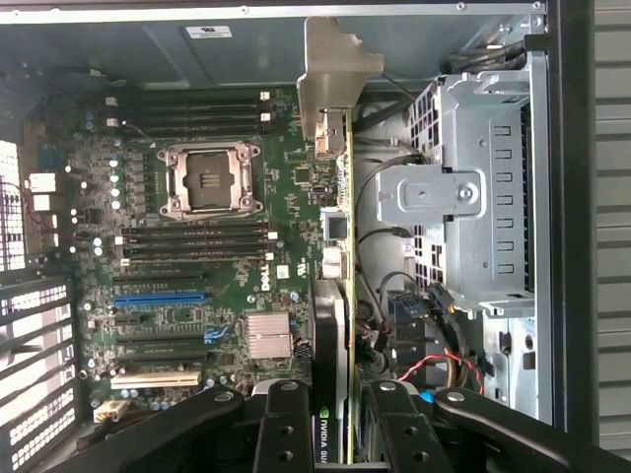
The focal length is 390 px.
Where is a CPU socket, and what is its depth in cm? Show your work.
Pixel: (209, 174)
Edges: (167, 182), (252, 178)
Apparent size = sqrt((252 - 167)**2 + (182 - 178)**2) = 85 px
True size ~ 8.4 cm
Depth = focal length * true size / apparent size = 390 * 8.4 / 85 = 38.5 cm
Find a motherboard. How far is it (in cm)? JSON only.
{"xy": [204, 214], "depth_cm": 38.6}
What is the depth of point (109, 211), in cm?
38.6
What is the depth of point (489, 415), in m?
0.091
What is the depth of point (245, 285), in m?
0.394
